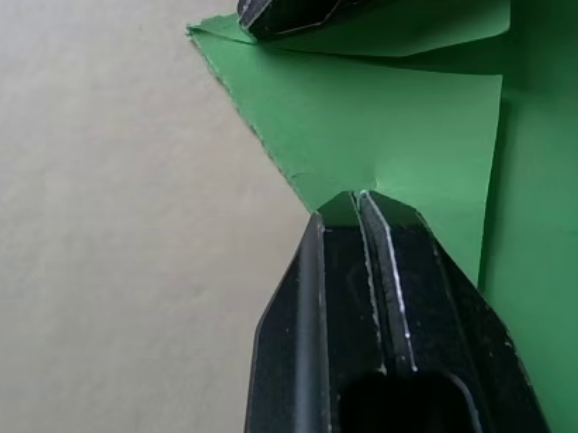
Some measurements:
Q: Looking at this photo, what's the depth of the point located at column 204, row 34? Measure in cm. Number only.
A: 12.4
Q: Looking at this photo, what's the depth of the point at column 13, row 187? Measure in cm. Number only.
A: 10.7
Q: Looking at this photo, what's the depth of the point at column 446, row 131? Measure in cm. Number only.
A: 10.9
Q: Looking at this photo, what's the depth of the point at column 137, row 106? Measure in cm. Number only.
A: 11.6
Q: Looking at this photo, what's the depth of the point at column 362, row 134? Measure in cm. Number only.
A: 11.1
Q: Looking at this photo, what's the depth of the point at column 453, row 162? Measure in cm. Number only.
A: 10.6
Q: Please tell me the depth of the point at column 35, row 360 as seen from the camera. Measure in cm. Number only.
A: 9.3
